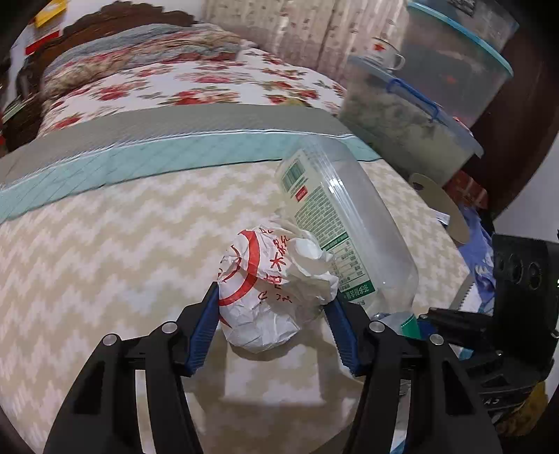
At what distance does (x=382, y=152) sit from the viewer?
548 millimetres

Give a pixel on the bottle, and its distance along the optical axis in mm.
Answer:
(346,224), 117 mm

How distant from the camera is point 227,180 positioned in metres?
0.22

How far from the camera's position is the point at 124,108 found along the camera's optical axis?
419 millimetres

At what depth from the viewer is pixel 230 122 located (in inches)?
12.40

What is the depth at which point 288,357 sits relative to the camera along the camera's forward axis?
12.9cm

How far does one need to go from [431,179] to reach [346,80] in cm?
94.9

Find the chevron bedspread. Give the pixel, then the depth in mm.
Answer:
(105, 262), 126 mm

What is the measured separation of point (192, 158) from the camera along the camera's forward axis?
0.749ft

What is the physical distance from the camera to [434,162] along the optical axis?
44.5cm

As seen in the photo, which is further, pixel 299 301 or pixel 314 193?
pixel 314 193

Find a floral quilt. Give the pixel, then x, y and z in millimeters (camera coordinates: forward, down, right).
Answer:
(196, 80), at (643, -607, -306)

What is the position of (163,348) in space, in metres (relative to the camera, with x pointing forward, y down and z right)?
(0.061, 0.040, -0.039)

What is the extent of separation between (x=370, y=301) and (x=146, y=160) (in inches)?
10.09

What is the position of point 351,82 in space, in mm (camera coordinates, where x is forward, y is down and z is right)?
(497, -463, 234)

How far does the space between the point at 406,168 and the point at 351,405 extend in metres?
0.61

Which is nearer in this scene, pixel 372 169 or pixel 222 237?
pixel 222 237

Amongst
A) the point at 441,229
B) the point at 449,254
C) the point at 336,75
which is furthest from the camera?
the point at 336,75

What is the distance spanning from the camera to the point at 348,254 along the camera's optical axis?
0.12 m

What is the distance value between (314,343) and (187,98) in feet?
2.20
